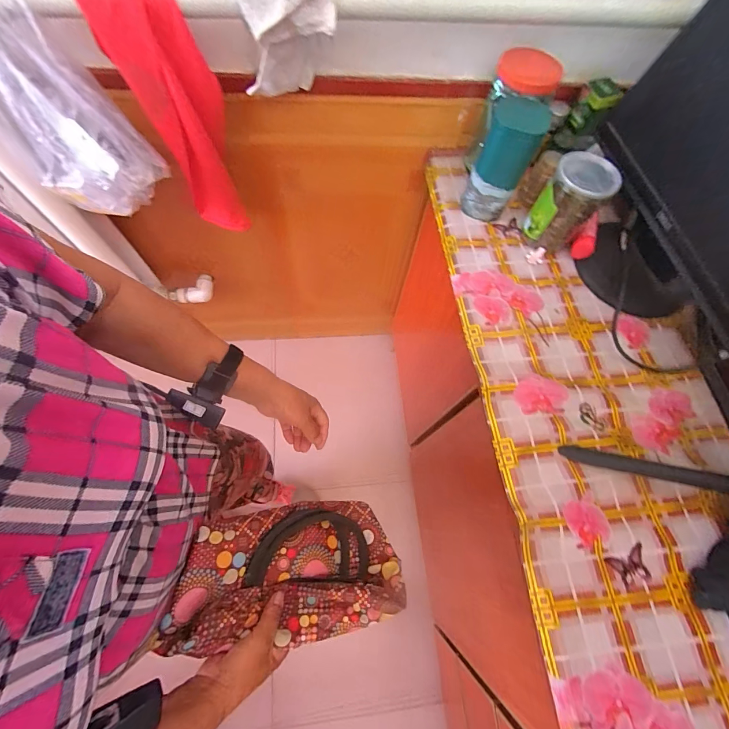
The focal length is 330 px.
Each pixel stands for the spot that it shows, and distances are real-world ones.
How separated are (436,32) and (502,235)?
308 millimetres

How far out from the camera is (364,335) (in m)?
1.424

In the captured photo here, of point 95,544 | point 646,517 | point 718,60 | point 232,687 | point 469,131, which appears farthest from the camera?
point 469,131

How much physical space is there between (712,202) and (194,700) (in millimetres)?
1027

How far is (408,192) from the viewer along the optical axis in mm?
753

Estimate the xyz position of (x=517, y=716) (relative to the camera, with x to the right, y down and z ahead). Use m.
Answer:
(0.220, 0.505, 0.478)

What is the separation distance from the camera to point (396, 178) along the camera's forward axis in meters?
0.718

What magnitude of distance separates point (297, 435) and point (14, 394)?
394 millimetres

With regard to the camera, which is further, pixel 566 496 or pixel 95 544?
pixel 566 496

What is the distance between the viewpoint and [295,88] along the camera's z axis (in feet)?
1.756

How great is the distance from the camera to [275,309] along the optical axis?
1167mm

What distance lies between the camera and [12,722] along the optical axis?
15.7 centimetres

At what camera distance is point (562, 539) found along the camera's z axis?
1.305 feet

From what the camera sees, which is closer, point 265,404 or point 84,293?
point 84,293

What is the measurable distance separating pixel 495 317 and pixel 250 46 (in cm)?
53.1

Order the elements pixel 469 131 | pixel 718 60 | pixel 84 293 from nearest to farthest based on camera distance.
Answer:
pixel 84 293
pixel 718 60
pixel 469 131

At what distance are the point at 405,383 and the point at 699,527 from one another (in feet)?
3.204

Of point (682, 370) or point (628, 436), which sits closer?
point (628, 436)

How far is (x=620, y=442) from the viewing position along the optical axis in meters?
0.446

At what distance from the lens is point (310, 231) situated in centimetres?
84.7

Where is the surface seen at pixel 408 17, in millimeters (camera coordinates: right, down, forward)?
(60, -474, 455)

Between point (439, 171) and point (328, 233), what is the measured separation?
1.044 feet

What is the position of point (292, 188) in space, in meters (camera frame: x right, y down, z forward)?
(-0.158, -0.387, 0.731)
